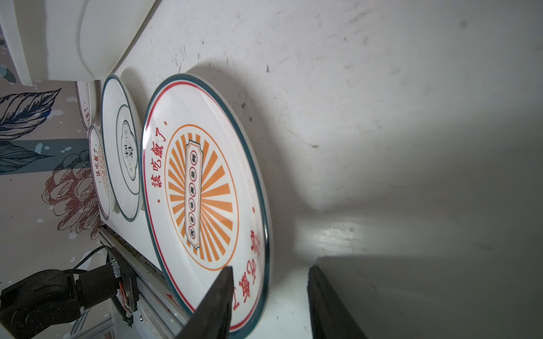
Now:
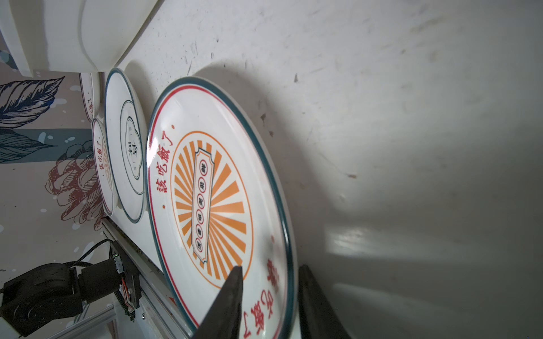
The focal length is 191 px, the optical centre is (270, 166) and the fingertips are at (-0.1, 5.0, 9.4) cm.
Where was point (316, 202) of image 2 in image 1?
[289, 174]
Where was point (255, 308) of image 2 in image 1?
[243, 279]
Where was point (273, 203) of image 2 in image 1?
[252, 180]
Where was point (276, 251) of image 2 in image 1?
[256, 221]
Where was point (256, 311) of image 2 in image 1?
[243, 282]
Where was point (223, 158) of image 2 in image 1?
[211, 145]
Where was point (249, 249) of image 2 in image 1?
[235, 226]
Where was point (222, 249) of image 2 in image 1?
[212, 231]
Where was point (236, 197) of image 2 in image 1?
[223, 179]
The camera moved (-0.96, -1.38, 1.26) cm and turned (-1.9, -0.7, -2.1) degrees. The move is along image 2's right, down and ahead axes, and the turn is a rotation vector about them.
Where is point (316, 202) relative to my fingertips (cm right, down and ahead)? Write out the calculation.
In image 1: (289, 174)
Lens distortion: small
Without the rotation = (289, 174) rotated by (1.9, 0.7, 2.1) degrees = (291, 168)
Parallax in y = 168 - 202 = -34 px
Pixels from centre = 168 - 166 = 2 px
Depth = (focal length * move down - pixels from centre * move ahead) / parallax = (191 * (-1.38) - 2 * 1.26) / (-34) = (-263.58 - 2.52) / (-34) = -266.1 / (-34) = 7.8 cm
Right of the camera = (x - centre x) * depth / focal length = (316 - 270) * 7.8 / 191 = 1.9 cm
Down from the camera = (y - centre y) * depth / focal length = (202 - 166) * 7.8 / 191 = 1.5 cm
Offset = (right, down, depth) - fingertips = (1.9, 1.5, 7.8) - (-0.1, 5.0, 9.4) = (2.0, -3.5, -1.6) cm
If I closed now, would that point be between the fingertips? no
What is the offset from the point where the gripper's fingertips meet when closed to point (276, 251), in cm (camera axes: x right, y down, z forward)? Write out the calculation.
In image 1: (256, 221)
Lens distortion: small
Without the rotation = (256, 221) rotated by (1.9, 0.7, 2.1) degrees = (257, 214)
Parallax in y = 214 - 251 = -37 px
Pixels from centre = 214 - 166 = 48 px
Depth = (focal length * move down - pixels from centre * move ahead) / parallax = (191 * (-1.38) - 48 * 1.26) / (-37) = (-263.58 - 60.48) / (-37) = -324.06 / (-37) = 8.8 cm
Right of the camera: about 0.3 cm
Down from the camera: about 3.6 cm
Offset = (right, down, depth) - fingertips = (0.3, 3.6, 8.8) - (-0.1, 5.0, 9.4) = (0.4, -1.4, -0.6) cm
If I closed now, would that point be between the fingertips? maybe
